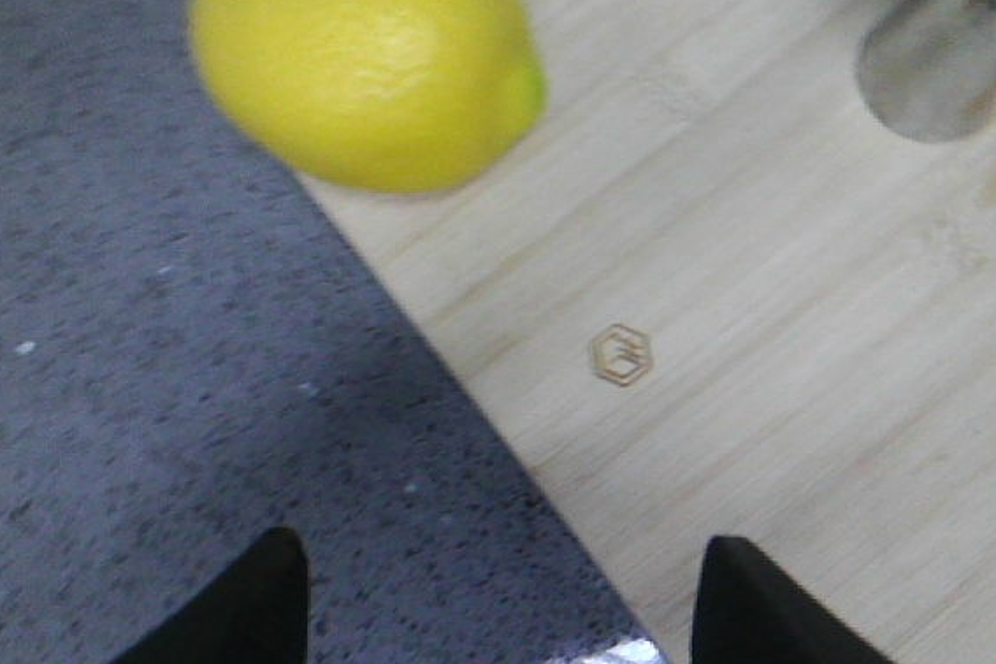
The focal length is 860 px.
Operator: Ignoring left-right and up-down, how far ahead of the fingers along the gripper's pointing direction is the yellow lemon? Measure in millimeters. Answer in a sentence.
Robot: Along where the gripper points, the separation between its tips and the yellow lemon is 99 millimeters.
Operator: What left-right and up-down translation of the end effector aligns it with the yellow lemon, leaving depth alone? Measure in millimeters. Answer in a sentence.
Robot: Along its own axes, the gripper should go toward the yellow lemon by 26 millimeters left and 61 millimeters up.
